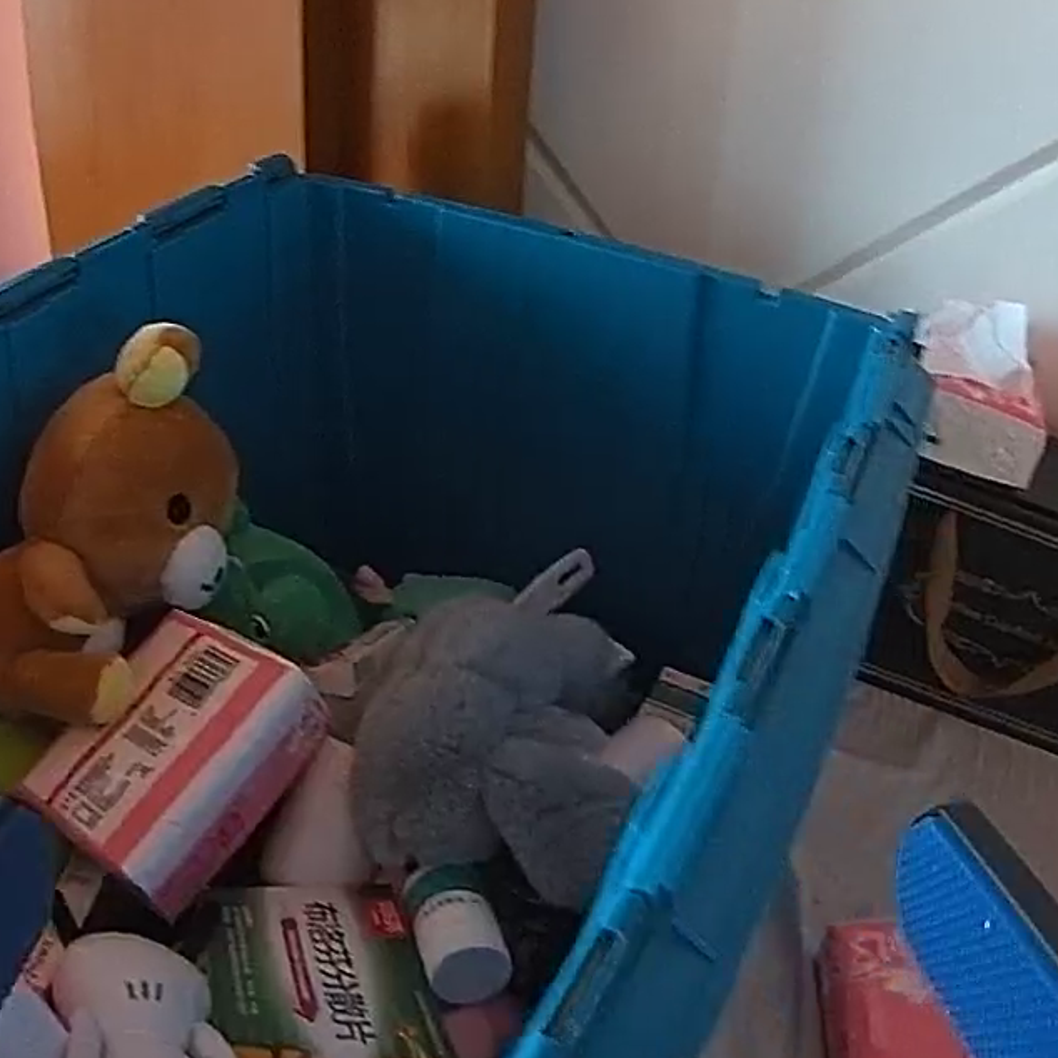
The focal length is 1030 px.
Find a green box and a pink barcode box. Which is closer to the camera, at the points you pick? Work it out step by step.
Green box: at (319, 1000), depth: about 35.2 cm
Pink barcode box: at (179, 748), depth: about 40.2 cm
Depths: 35.2 < 40.2
Closer: green box
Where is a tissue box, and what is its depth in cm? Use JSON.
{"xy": [978, 391], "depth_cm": 56.1}
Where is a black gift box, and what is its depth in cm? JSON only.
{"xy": [1038, 634], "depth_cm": 59.3}
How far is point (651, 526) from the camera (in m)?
0.608
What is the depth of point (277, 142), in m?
0.675
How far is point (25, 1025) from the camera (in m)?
0.272
